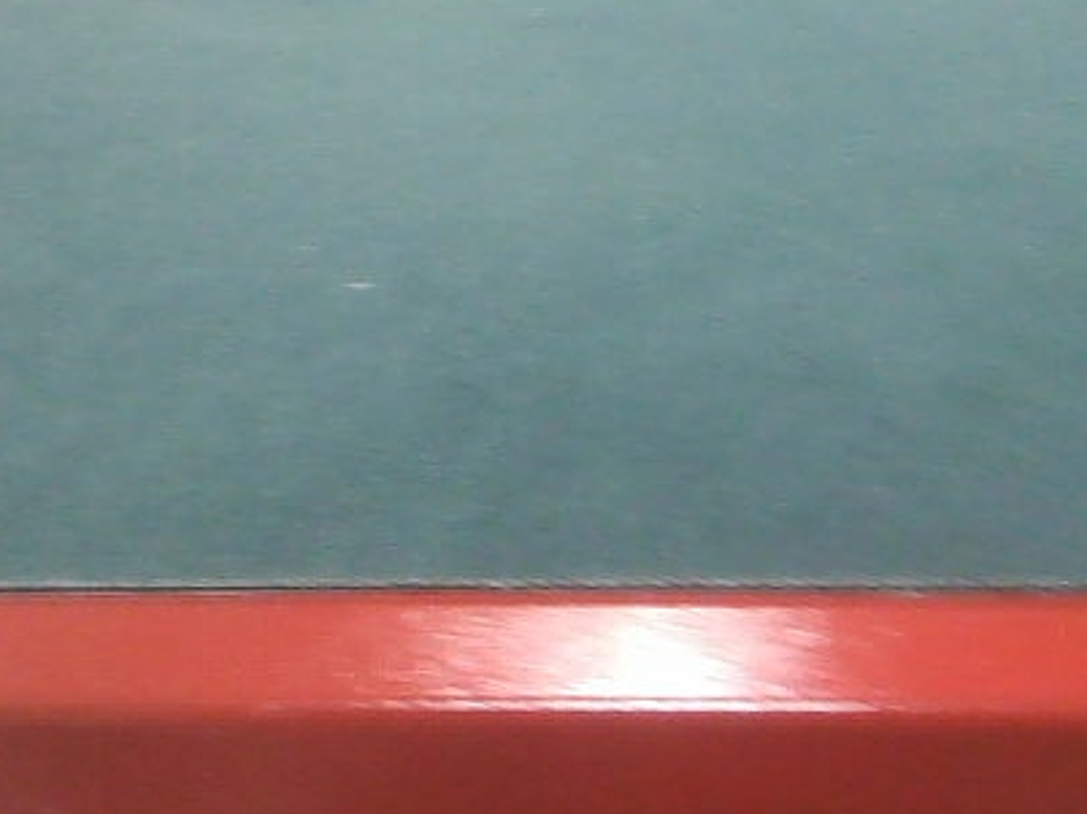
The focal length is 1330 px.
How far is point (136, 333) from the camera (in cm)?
39.1
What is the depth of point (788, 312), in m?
0.390
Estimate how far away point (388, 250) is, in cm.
43.9
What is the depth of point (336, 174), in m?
0.509
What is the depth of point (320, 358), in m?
0.375
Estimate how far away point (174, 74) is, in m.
0.617
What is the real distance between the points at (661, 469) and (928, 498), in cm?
6.3
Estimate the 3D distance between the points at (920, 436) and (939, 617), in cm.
6.2
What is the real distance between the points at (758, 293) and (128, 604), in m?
0.198
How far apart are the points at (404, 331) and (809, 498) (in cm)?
13.6
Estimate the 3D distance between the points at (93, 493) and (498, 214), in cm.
18.5
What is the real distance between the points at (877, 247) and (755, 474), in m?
0.137
